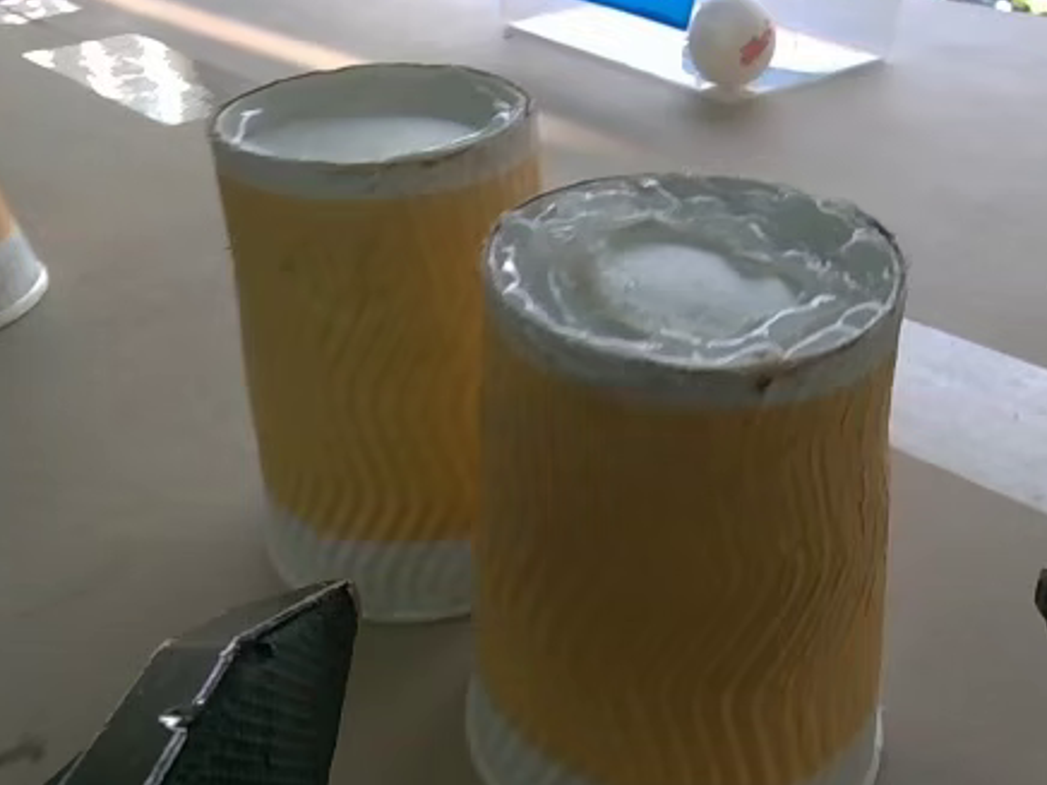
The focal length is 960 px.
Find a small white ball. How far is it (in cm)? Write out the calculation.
Position in the image: (731, 42)
Opposite edges: (696, 12), (763, 70)
Size in the image = sqrt((763 - 696)**2 + (70 - 12)**2) = 89 px
Actual size ~ 3.9 cm
Depth = focal length * actual size / size in the image = 960 * 3.9 / 89 = 42.1 cm
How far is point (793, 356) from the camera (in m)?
0.10
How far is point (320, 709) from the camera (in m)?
0.09
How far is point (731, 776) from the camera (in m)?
0.13
